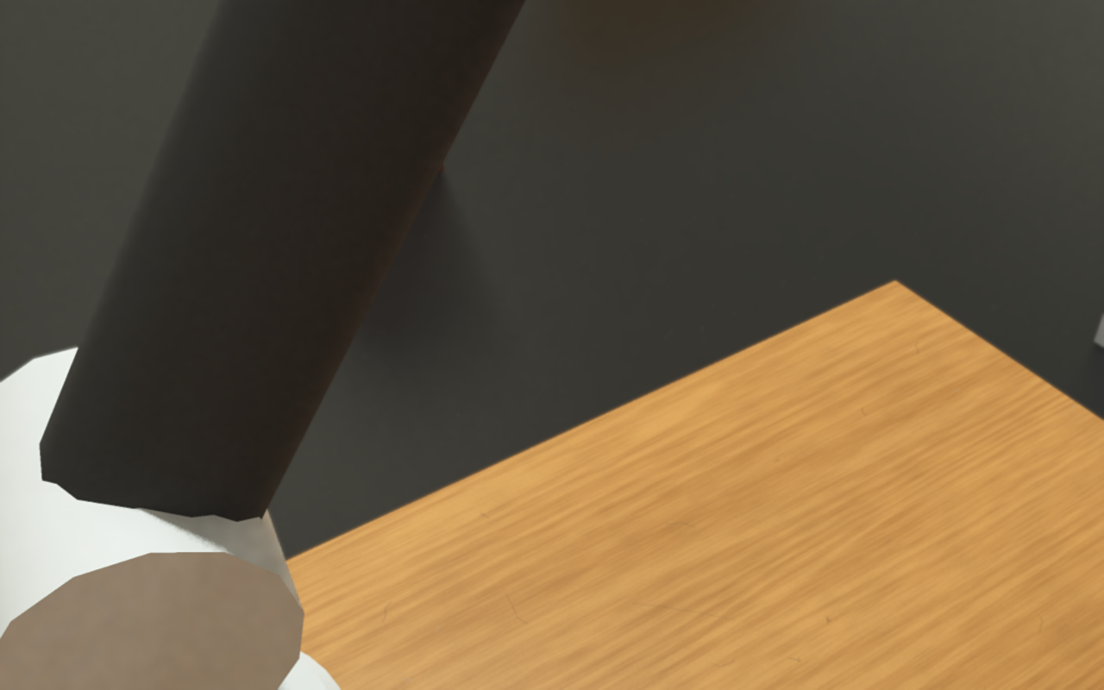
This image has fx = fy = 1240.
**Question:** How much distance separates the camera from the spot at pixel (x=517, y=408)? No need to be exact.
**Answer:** 6 feet

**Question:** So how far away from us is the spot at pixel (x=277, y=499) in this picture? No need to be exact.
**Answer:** 5 feet

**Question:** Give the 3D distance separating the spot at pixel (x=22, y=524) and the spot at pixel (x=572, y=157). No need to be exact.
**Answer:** 7 feet

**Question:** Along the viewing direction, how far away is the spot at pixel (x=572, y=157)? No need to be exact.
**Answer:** 8 feet

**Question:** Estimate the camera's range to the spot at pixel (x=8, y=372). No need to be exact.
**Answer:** 6 feet

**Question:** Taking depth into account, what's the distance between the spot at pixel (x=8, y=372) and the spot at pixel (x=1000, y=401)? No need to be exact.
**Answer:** 6 feet

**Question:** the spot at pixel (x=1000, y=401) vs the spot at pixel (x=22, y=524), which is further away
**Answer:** the spot at pixel (x=1000, y=401)

